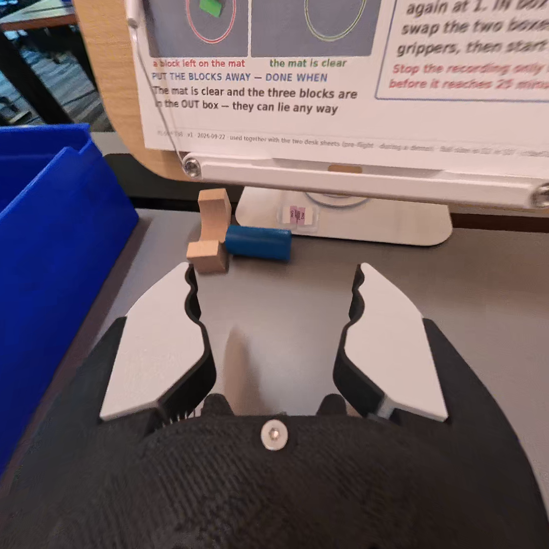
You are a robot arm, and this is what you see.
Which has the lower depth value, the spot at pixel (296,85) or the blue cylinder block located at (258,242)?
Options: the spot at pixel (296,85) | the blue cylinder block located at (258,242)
the spot at pixel (296,85)
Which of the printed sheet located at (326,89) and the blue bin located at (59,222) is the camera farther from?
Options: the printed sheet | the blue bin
the blue bin
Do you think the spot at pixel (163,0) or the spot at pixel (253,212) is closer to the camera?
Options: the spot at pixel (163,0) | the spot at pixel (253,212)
the spot at pixel (163,0)
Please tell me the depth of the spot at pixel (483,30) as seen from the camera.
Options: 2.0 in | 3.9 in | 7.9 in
3.9 in
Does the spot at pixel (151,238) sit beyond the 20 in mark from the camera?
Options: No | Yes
No
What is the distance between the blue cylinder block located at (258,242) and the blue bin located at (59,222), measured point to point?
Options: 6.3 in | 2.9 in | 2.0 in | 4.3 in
6.3 in
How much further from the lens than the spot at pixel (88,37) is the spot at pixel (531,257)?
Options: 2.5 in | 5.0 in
2.5 in
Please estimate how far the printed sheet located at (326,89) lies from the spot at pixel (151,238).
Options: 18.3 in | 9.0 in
9.0 in
